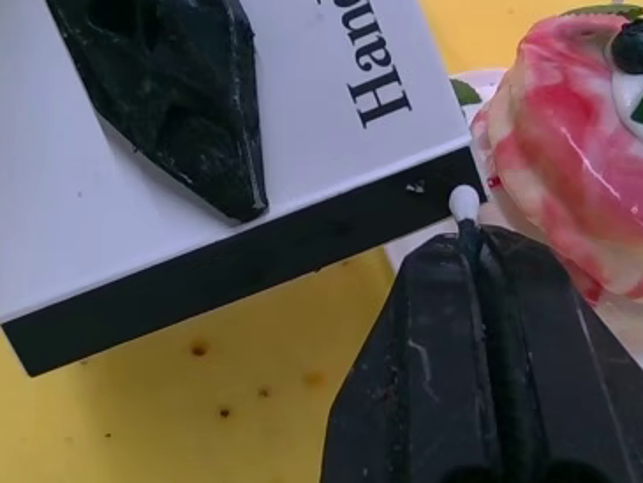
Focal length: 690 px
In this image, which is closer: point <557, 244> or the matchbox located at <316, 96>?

matchbox located at <316, 96>

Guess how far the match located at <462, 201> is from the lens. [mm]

108

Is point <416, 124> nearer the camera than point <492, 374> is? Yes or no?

no

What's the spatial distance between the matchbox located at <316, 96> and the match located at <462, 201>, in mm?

29

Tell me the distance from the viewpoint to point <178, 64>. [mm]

107

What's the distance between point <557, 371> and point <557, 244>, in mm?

106

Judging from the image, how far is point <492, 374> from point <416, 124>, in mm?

49

